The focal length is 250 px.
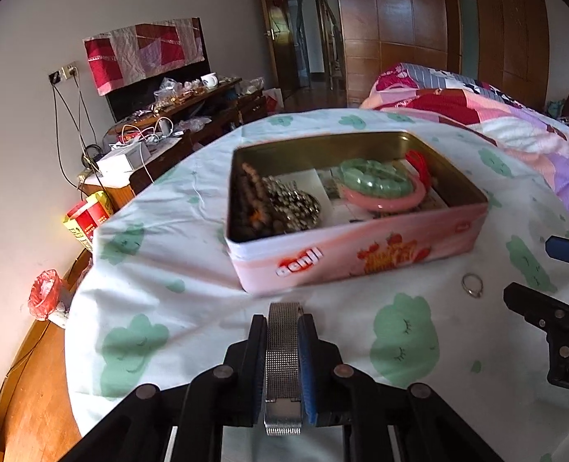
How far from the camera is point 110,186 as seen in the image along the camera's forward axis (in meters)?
0.962

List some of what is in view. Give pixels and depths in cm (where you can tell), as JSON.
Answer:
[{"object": "cloth", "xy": [177, 286], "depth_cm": 17.3}, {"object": "mesh watch band", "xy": [283, 360]}, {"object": "open pink tin", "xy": [360, 257], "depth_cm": 15.9}, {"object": "ring", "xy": [472, 284]}]

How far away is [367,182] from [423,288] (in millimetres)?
98

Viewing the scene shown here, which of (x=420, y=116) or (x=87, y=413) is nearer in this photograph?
(x=87, y=413)

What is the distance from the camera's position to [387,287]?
0.527ft

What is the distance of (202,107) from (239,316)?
5.631ft

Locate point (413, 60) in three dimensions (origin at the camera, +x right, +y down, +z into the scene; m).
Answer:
(1.437, -1.962, 2.116)

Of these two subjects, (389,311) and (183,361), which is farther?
(389,311)

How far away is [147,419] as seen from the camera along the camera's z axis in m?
0.047

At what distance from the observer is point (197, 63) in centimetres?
147.2

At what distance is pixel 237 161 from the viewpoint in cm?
24.9

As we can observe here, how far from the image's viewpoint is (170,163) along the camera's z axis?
1110 mm

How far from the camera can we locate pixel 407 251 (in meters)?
0.162

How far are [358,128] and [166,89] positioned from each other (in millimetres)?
1295

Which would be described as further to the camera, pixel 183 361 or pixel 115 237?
pixel 115 237

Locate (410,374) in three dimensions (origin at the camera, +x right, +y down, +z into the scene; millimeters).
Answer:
(72, 79, 114)

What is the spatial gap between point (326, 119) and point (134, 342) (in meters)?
0.420

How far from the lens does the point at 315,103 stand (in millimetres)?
2953
